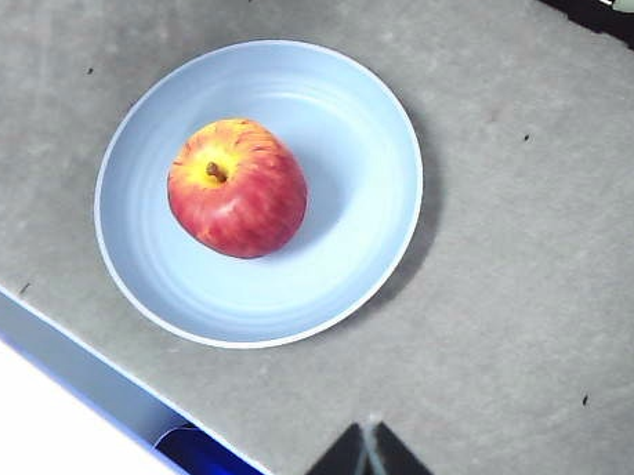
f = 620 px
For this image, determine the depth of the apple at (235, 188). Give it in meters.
0.323 meters.
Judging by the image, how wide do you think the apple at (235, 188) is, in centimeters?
7.5 centimeters.
